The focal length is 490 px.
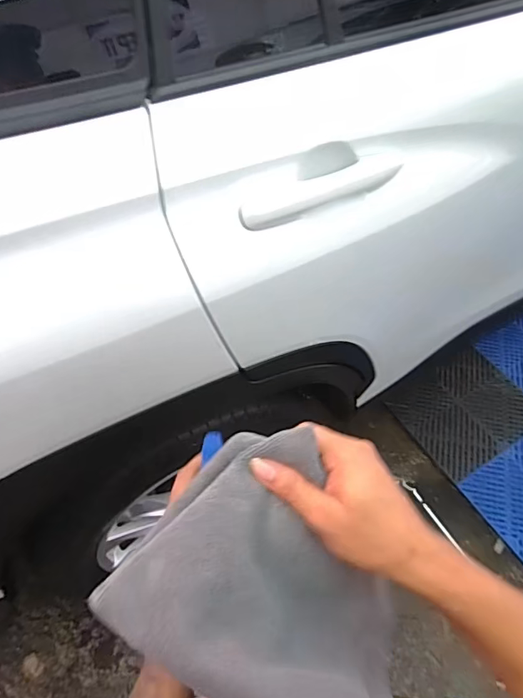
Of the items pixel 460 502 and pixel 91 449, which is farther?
pixel 460 502

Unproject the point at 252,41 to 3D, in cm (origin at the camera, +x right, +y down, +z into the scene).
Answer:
(-1.1, -36.0, 56.2)

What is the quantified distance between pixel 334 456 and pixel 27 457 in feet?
1.51

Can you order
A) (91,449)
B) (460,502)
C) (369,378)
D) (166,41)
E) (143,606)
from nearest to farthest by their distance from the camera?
(143,606) → (166,41) → (91,449) → (369,378) → (460,502)

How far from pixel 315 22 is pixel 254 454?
0.53m

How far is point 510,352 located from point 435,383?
0.32 meters

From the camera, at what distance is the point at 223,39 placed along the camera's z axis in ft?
1.79

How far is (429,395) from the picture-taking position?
160.1 cm

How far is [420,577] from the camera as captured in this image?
1.032 ft

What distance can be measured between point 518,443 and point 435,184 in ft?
3.71

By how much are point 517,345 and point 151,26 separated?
1.60 metres

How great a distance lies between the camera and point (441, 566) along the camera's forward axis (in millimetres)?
319

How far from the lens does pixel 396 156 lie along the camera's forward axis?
650 millimetres

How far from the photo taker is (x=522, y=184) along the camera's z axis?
99.2 centimetres

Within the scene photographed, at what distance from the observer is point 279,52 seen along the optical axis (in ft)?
1.90

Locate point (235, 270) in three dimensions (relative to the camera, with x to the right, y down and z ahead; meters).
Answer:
(-0.032, -0.098, 0.604)

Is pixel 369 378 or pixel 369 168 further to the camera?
pixel 369 378

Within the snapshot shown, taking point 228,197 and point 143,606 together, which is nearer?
point 143,606

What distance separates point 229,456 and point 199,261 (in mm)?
292

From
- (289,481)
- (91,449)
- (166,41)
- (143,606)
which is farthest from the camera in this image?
(91,449)

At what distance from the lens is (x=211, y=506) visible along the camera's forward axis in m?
0.33

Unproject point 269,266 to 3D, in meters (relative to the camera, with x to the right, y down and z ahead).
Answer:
(0.011, -0.107, 0.626)

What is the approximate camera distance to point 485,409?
5.203 ft
